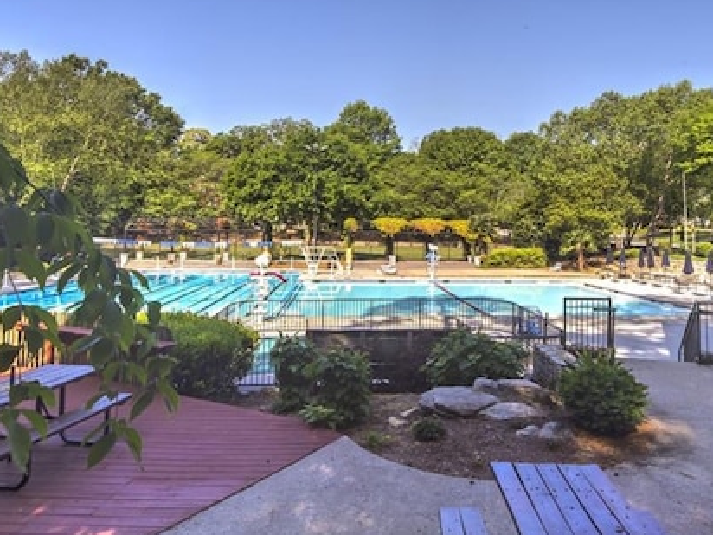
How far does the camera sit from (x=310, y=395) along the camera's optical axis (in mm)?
6597

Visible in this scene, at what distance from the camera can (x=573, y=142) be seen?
45449 millimetres

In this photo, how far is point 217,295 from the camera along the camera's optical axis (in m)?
25.5

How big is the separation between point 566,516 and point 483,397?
3742mm

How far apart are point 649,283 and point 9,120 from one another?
1151 inches

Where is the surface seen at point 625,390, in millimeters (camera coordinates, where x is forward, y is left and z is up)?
(5671, -2732, -1245)

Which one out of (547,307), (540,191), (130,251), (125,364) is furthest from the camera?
(130,251)

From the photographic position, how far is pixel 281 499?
4.47 m

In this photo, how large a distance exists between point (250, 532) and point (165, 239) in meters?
43.1

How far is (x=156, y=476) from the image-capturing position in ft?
16.1

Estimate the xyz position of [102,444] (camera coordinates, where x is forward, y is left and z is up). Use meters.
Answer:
(1.07, 0.44, -0.31)

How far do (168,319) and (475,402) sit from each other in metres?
4.65

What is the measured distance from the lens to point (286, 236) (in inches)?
1926

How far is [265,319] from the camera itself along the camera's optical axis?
49.7 ft

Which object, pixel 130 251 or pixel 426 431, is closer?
pixel 426 431

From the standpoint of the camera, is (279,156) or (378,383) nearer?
(378,383)

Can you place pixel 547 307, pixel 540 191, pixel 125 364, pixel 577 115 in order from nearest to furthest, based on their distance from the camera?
pixel 125 364 < pixel 547 307 < pixel 540 191 < pixel 577 115

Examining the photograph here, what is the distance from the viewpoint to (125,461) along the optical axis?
5.22 meters

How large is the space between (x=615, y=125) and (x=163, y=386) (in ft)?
151

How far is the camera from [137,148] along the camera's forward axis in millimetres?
42163

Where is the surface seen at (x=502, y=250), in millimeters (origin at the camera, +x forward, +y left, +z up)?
(34574, -8840, 1029)

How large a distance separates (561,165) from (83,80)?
101ft
